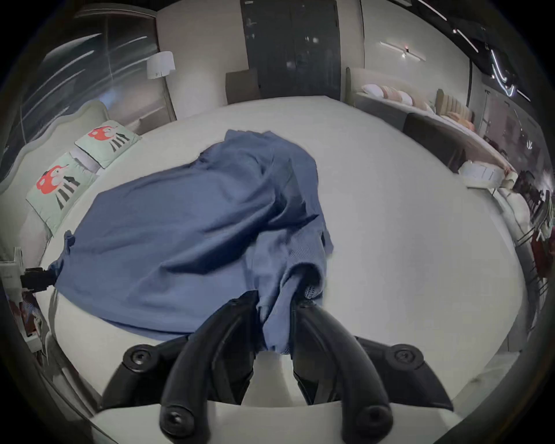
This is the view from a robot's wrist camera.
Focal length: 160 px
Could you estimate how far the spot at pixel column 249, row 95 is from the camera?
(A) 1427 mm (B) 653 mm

(A) 1427 mm

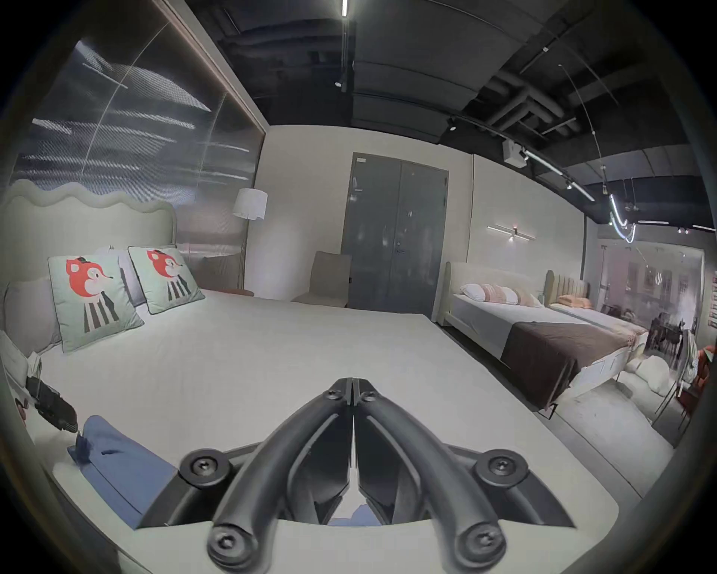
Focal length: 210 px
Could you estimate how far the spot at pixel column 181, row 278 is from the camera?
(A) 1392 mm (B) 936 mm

(B) 936 mm

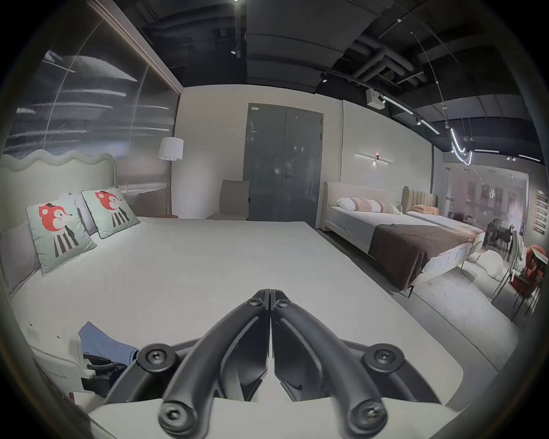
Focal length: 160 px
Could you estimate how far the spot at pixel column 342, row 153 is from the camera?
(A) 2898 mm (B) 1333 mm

(A) 2898 mm

